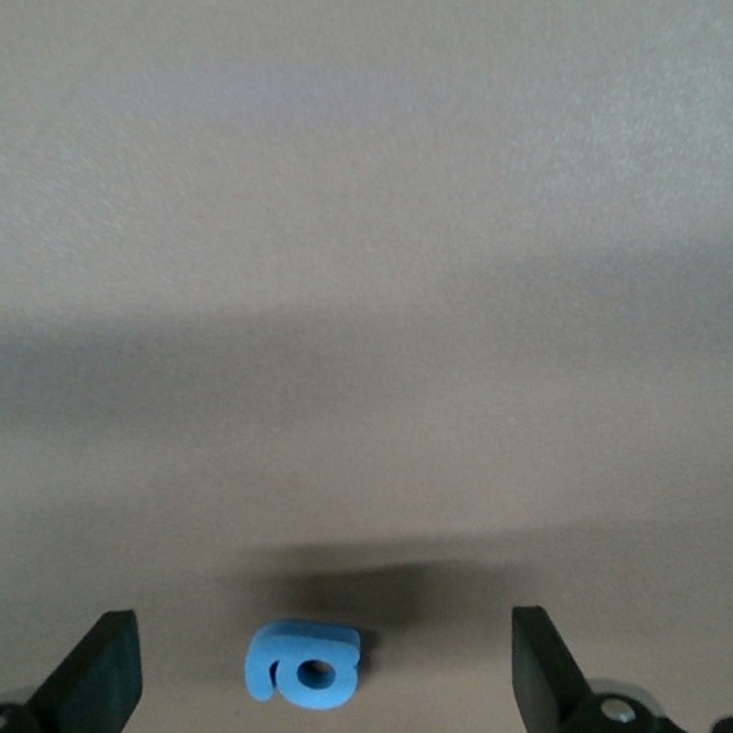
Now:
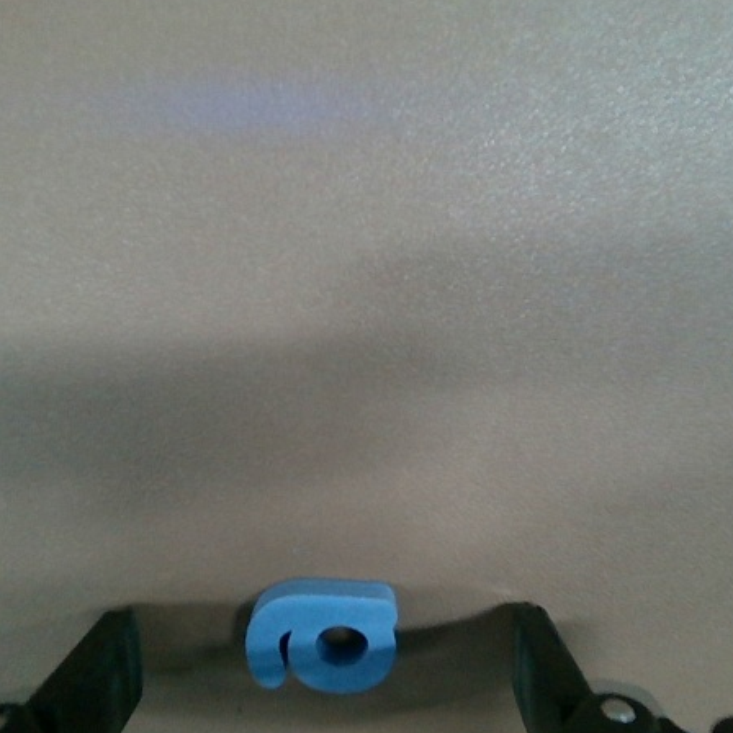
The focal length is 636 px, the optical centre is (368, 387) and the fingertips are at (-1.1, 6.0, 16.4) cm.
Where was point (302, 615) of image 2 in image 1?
[287, 650]
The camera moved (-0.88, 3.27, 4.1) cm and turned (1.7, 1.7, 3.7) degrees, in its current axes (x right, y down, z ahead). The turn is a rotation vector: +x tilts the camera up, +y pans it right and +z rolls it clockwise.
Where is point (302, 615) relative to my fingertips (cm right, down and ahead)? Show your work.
Same point in image 1: (287, 650)
Lens distortion: small
With the camera's turn undone = (287, 650) rotated by (-1.7, -1.7, -3.7) degrees = (285, 679)
Shift in y = 679 - 615 = 64 px
Pixels from centre = 679 - 387 = 292 px
Depth = (focal length × move down - pixels from centre × move ahead) / shift = (636 × 3.27 - 292 × 4.1) / 64 = (2079.72 - 1197.2) / 64 = 882.52 / 64 = 13.8 cm
Right of the camera = (x - centre x) × depth / focal length = (302 - 368) × 13.8 / 636 = -1.4 cm
Down from the camera = (y - centre y) × depth / focal length = (615 - 387) × 13.8 / 636 = 4.9 cm
Offset = (right, down, depth) - fingertips = (-1.4, 4.9, 13.8) - (-1.1, 6.0, 16.4) = (-0.3, -1.1, -2.6) cm
Is that point where the fingertips would close? maybe
